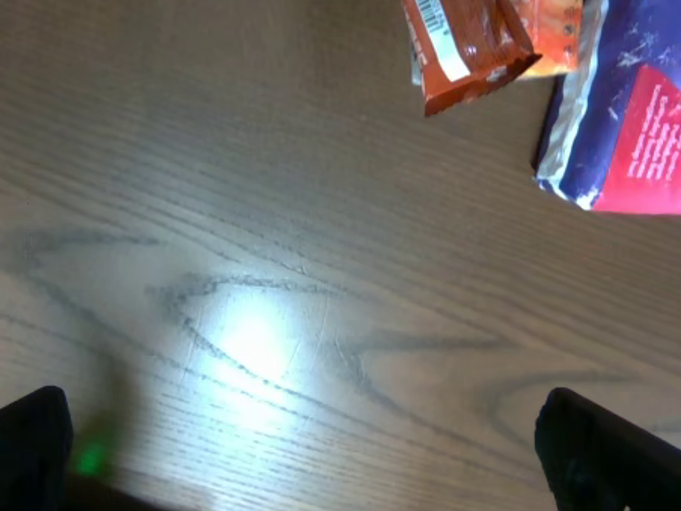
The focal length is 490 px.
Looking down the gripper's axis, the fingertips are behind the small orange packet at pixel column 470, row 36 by 15 cm.
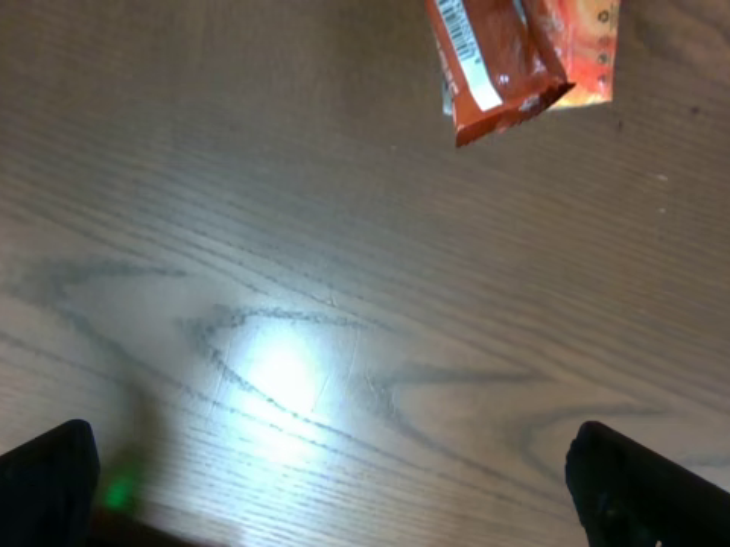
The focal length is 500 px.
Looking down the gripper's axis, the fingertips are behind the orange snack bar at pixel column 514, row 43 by 15 cm.
